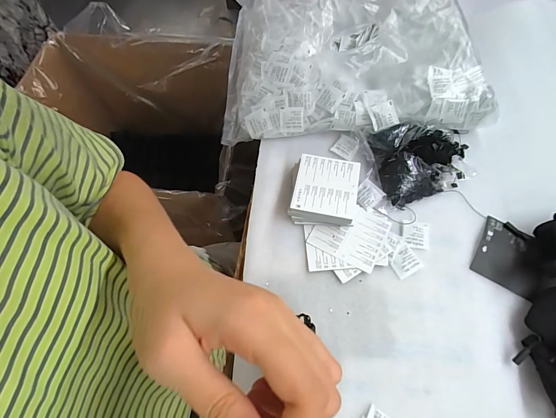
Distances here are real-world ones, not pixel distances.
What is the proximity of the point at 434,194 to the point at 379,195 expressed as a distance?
0.09m

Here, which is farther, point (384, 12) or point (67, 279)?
point (384, 12)

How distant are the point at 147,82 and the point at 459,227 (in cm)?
94.8

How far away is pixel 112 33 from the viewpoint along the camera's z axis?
0.92 meters

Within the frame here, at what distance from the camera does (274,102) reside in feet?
1.78

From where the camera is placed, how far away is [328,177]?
0.49 meters

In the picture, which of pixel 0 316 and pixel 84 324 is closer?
pixel 0 316

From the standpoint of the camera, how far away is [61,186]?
0.26 meters

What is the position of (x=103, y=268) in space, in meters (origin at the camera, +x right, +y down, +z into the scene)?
(-0.123, 0.041, 0.236)

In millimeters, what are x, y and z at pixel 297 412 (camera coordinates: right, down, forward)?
(8, 78, 129)

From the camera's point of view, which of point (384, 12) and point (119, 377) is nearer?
point (119, 377)

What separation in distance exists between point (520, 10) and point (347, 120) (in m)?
0.50

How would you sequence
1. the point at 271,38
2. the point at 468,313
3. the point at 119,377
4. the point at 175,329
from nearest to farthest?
the point at 175,329, the point at 119,377, the point at 468,313, the point at 271,38

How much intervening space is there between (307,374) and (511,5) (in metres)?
0.89

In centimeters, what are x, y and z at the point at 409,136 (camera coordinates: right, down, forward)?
(20.9, -11.6, 50.2)

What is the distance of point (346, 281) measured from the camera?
44.9 cm

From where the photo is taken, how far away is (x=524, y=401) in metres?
0.39

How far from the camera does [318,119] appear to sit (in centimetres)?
53.4

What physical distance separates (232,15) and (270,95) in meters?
1.94

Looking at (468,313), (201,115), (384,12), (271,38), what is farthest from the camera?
(201,115)

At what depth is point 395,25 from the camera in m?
0.60

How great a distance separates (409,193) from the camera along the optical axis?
1.633 ft

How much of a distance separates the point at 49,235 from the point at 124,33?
0.89 metres
